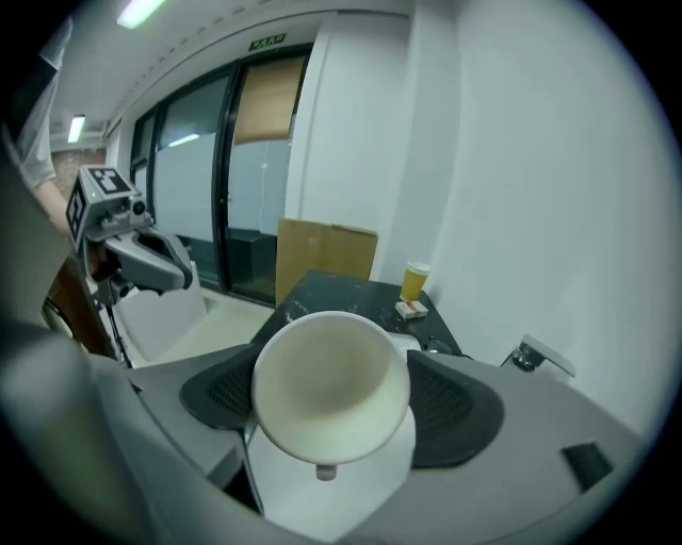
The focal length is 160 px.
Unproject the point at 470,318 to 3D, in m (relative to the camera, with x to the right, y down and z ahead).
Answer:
(0.356, 0.130, 0.346)

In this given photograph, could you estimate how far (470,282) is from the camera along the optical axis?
373mm

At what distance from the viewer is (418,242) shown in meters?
0.604

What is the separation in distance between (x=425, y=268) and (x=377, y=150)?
73.4 cm

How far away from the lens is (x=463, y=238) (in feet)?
1.404

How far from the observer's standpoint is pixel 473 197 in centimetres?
37.9

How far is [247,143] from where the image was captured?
1.111m

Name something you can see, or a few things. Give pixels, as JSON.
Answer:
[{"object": "cup", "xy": [330, 384]}]

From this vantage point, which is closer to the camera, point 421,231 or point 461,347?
point 461,347

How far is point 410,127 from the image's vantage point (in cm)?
45.1

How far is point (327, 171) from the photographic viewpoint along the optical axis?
860 mm

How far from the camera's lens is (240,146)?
1126mm

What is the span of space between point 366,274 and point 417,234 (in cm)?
47.6

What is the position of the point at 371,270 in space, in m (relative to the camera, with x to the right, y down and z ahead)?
(0.221, 0.005, 1.013)

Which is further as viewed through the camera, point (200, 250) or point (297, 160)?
point (200, 250)

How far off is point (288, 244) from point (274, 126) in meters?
1.072

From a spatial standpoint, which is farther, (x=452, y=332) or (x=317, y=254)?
(x=317, y=254)

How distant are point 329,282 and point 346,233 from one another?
0.447m
